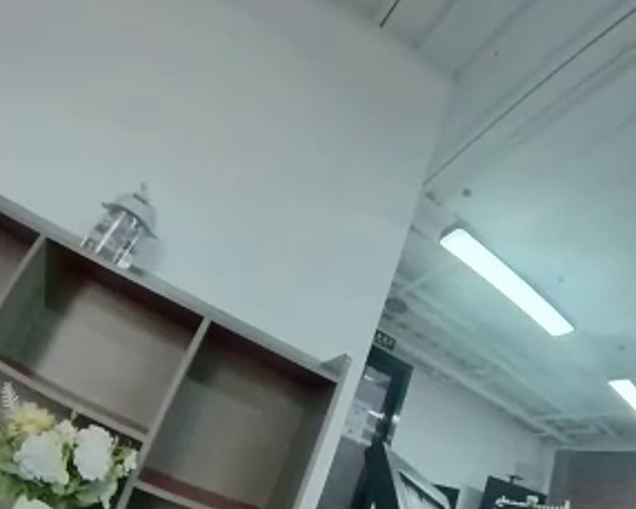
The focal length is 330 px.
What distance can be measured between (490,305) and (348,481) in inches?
88.15

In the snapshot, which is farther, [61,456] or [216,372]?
[216,372]

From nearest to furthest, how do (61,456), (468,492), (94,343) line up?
(61,456) → (94,343) → (468,492)

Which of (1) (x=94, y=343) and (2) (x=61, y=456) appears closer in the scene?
(2) (x=61, y=456)

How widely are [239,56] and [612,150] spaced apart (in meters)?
1.770

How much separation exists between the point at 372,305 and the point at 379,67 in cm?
102.2

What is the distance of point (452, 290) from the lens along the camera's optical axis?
2.681 metres

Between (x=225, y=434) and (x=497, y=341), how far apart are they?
10.320 ft

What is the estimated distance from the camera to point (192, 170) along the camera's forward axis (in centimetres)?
78.0

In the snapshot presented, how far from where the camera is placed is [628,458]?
9.319ft

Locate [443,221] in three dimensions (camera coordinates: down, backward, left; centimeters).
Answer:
(-25.0, -225.3, -84.9)

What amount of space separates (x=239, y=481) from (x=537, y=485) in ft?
17.260

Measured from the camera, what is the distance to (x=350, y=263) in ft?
2.726

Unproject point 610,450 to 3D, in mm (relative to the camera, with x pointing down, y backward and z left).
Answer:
(2381, -3073, -3997)

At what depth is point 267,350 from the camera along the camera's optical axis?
1.767 ft

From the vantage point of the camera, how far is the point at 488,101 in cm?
159.9

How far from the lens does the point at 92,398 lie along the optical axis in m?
0.493

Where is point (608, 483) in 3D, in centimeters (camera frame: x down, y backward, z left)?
(275.7, -282.8, -389.0)

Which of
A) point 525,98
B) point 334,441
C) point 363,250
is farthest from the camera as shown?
point 525,98

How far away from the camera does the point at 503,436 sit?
3651mm

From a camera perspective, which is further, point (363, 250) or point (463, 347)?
point (463, 347)

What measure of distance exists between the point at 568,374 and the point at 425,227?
7.917 feet

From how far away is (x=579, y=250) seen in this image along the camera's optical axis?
6.326 ft
